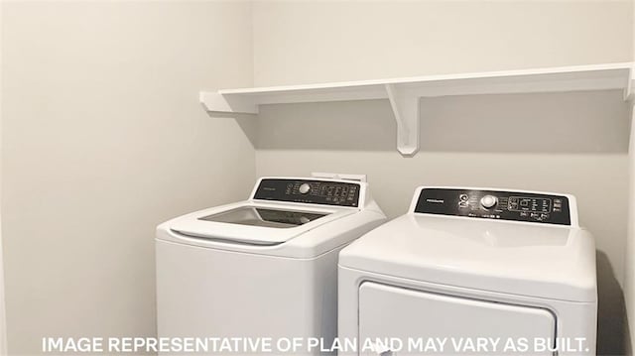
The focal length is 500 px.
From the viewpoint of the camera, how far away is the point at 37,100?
56.7 inches

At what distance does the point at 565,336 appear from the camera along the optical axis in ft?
3.44

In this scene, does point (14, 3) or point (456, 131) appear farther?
point (456, 131)

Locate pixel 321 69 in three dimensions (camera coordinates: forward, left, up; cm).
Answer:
(218, -2, 47)

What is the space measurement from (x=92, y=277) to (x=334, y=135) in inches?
43.5

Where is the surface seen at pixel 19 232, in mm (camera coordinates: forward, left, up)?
(1412, 850, -155)

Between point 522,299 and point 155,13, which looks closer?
point 522,299

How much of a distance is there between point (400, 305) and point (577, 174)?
93cm

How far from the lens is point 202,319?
1519 mm

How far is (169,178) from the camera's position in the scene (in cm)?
188

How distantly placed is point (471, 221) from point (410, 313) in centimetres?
52

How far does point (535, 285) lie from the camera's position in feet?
3.48

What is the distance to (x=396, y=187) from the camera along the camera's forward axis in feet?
6.70

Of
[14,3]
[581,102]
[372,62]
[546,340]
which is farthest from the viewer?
[372,62]

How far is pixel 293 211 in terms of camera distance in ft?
6.01

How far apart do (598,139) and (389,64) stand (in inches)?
32.1

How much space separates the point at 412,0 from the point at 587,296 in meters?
1.35

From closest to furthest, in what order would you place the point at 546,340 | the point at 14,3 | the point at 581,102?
the point at 546,340 < the point at 14,3 < the point at 581,102

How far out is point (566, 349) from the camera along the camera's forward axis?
41.5 inches

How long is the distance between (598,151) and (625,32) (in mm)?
397

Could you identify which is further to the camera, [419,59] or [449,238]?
[419,59]

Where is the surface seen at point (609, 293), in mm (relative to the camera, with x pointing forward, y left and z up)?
(1704, -1005, -396)

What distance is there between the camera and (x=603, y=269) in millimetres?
1703
